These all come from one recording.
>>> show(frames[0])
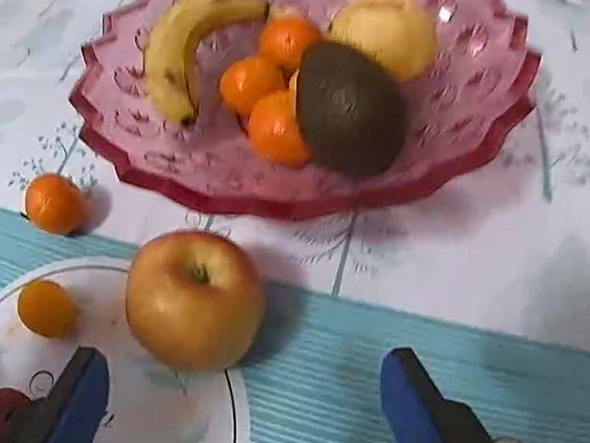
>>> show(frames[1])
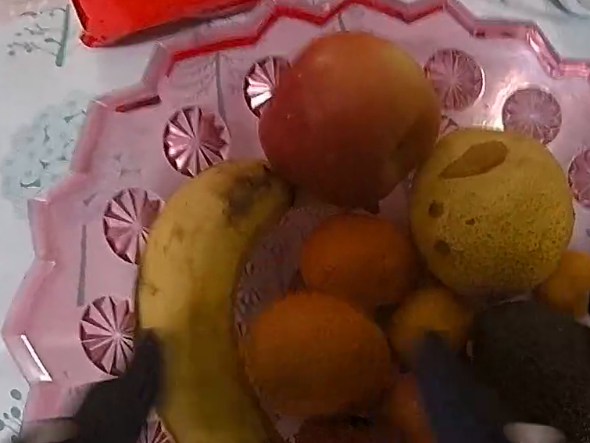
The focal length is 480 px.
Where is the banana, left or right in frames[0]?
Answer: Left.
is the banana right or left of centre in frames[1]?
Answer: Left.
